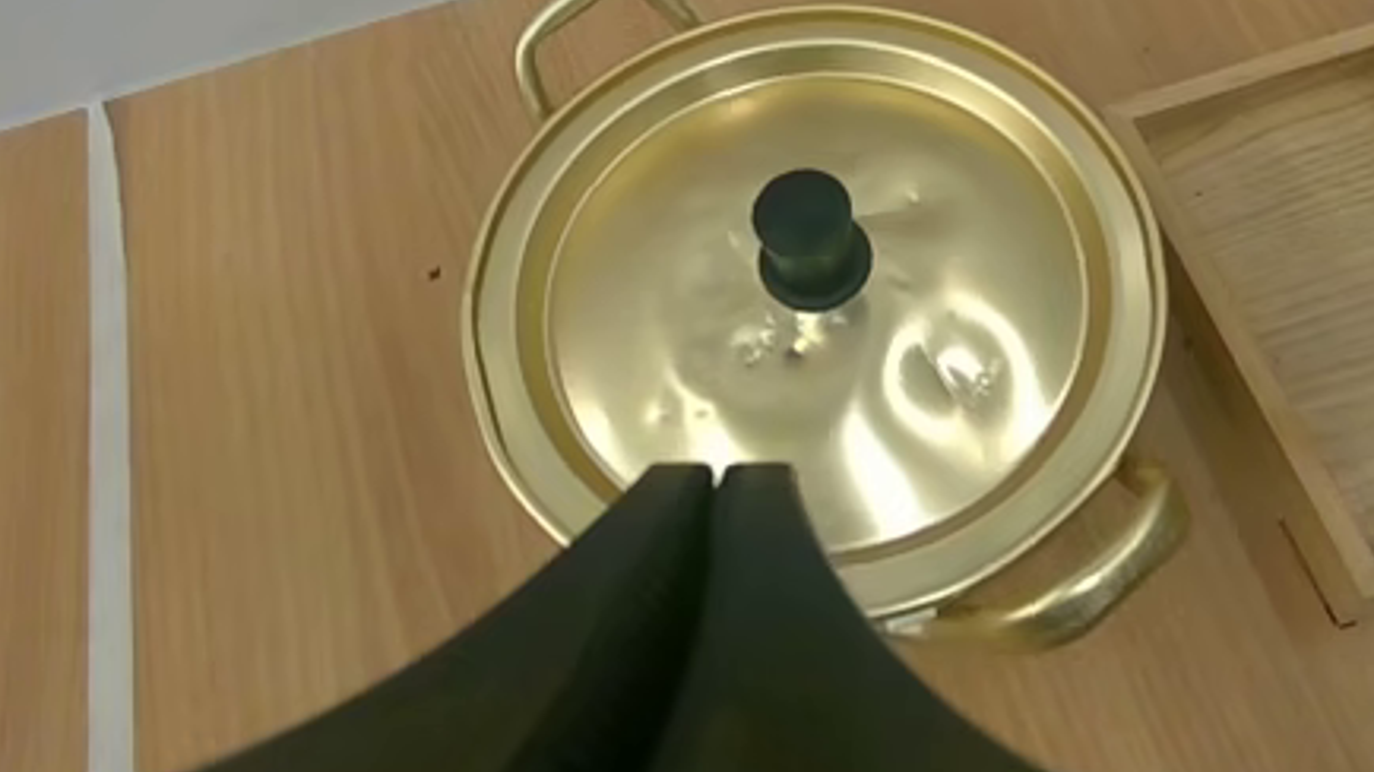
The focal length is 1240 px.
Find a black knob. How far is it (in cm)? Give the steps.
Pixel: (812, 242)
Edges: (792, 170), (827, 309)
Span in the image = √((827 - 792)² + (309 - 170)²) = 143 px
Actual span ≈ 3.4 cm
Distance = focal length × actual span / span in the image = 1240 × 3.4 / 143 = 29.5 cm
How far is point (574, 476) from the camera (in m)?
0.28
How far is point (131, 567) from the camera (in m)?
0.35
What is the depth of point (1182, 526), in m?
0.25
